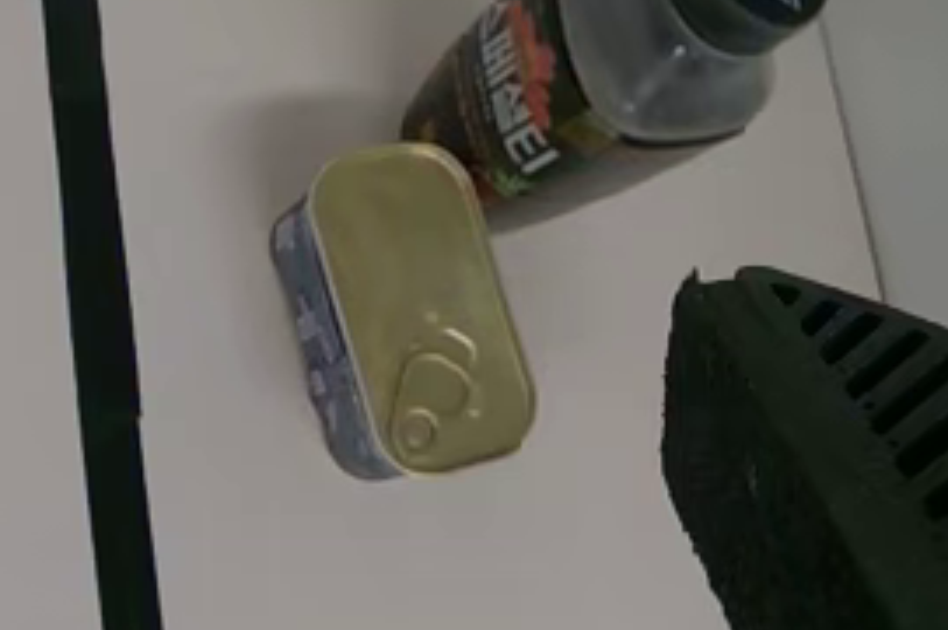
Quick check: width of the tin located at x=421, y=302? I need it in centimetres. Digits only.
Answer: 6.6
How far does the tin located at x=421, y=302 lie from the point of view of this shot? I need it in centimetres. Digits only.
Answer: 41.9
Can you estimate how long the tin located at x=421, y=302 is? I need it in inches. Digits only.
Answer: 3.9
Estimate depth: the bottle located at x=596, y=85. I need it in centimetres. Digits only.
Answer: 37.2
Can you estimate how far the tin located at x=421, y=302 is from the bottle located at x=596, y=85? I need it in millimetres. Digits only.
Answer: 88
